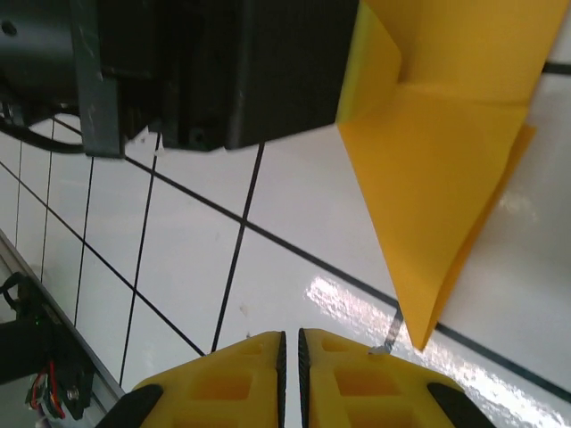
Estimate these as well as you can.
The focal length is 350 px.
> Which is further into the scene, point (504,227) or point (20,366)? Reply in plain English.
It's point (20,366).
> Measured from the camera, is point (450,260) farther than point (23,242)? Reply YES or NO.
NO.
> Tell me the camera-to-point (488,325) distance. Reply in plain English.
13.0 cm from the camera.
